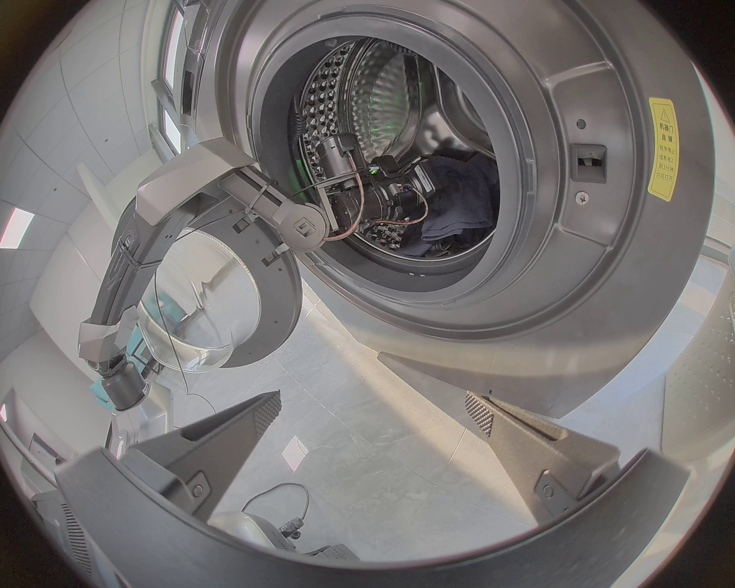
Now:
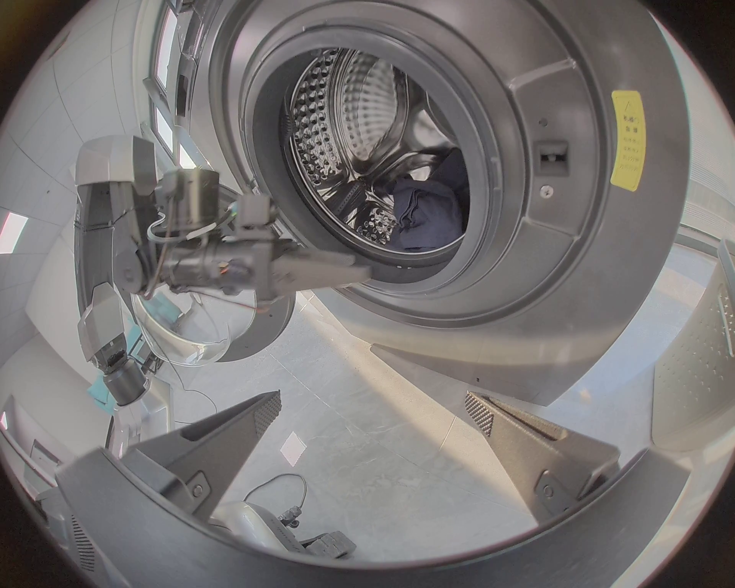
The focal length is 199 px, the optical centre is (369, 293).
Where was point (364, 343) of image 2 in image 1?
[371, 351]
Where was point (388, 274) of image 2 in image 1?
[399, 281]
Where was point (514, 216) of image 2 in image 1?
[546, 222]
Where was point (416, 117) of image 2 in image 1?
[428, 121]
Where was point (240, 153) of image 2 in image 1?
[246, 152]
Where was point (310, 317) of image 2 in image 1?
[316, 322]
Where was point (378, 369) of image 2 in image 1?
[385, 378]
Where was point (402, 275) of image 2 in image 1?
[414, 282]
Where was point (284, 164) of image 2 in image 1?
[292, 165]
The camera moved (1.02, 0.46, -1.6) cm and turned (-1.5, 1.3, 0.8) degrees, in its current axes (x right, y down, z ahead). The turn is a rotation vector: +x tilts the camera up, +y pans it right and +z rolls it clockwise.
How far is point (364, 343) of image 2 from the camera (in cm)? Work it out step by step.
In image 1: (371, 351)
Lens distortion: small
With the camera's turn undone = (371, 351) rotated by (1.5, -1.3, -0.8) degrees = (367, 345)
Disparity in x = 367 − 364 = 3 px, too small to triangulate
Estimated depth ≈ 65.6 cm
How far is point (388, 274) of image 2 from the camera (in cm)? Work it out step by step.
In image 1: (399, 281)
Lens distortion: small
With the camera's turn undone = (399, 281) rotated by (1.5, -1.3, -0.8) degrees = (394, 275)
Disparity in x = 394 − 388 = 6 px, too small to triangulate
Estimated depth ≈ 31.8 cm
